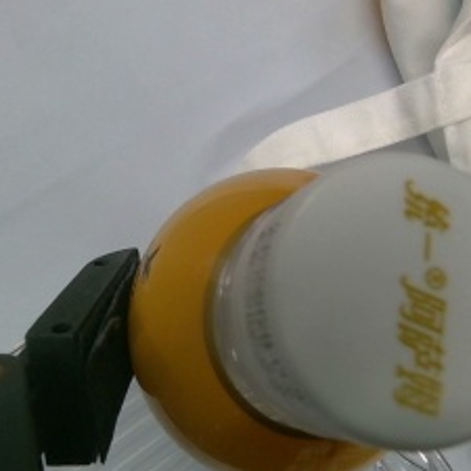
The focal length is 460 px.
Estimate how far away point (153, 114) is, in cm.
22.8
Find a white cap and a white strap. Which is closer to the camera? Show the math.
White cap: pixel (379, 310), depth ≈ 4.7 cm
White strap: pixel (461, 91), depth ≈ 19.4 cm
Compare the depths: 4.7 < 19.4
Closer: white cap
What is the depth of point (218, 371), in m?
0.072
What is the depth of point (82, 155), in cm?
22.0
